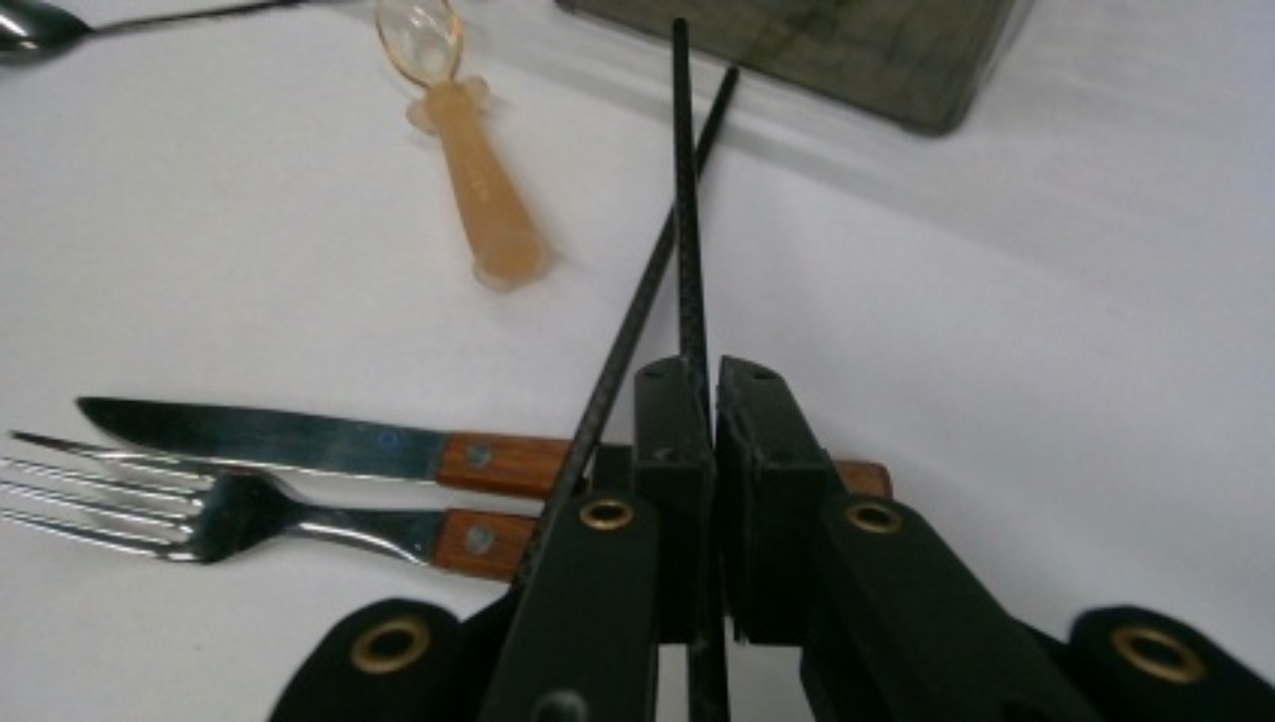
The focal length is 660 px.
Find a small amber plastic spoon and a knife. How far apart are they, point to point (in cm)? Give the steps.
Small amber plastic spoon: at (503, 215), depth ≈ 17.2 cm
Knife: at (272, 440), depth ≈ 15.9 cm
Difference in the image plane ≈ 7.9 cm
Depth difference = 17.2 - 15.9 = 1.3 cm
Total distance = √(difference in the image plane² + depth difference²) = √(7.9² + 1.3²) = 8.0 cm
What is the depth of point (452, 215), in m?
0.194
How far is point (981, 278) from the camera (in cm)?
16.4
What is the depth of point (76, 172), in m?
0.224
